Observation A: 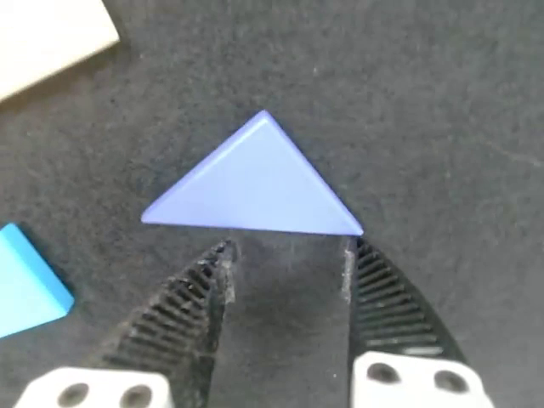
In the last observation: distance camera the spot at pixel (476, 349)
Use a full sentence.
From the look of it, the spot at pixel (476, 349) is 6.6 inches from the camera.
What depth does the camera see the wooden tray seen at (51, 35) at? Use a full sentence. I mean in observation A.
Along the camera's viewing axis, the wooden tray seen at (51, 35) is 3.9 inches out.
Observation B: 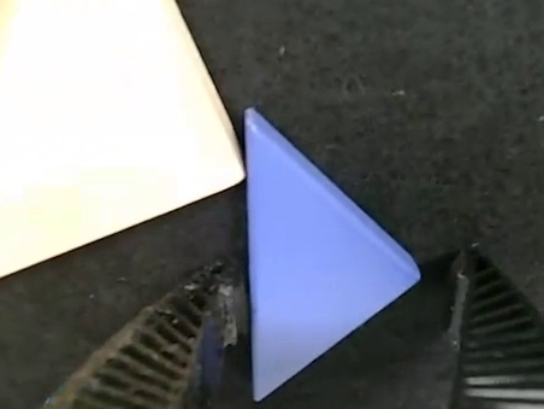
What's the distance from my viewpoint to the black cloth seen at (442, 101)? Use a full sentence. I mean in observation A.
Measured from the camera, the black cloth seen at (442, 101) is 4.5 inches away.
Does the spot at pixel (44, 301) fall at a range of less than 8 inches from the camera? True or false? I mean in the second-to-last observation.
True
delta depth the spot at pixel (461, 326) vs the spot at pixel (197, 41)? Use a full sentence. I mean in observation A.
From the viewpoint, the spot at pixel (461, 326) is farther than the spot at pixel (197, 41) by approximately 2.2 inches.
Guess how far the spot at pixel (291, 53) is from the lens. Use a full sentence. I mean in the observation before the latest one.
The depth of the spot at pixel (291, 53) is 4.2 inches.
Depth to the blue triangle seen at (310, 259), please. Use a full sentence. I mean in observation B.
In camera coordinates, the blue triangle seen at (310, 259) has a depth of 4.4 inches.
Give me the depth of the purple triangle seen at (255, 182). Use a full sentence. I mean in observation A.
From the look of it, the purple triangle seen at (255, 182) is 4.8 inches from the camera.
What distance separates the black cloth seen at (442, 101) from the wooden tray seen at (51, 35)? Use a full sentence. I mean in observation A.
The actual distance between the black cloth seen at (442, 101) and the wooden tray seen at (51, 35) is close to 4.3 inches.
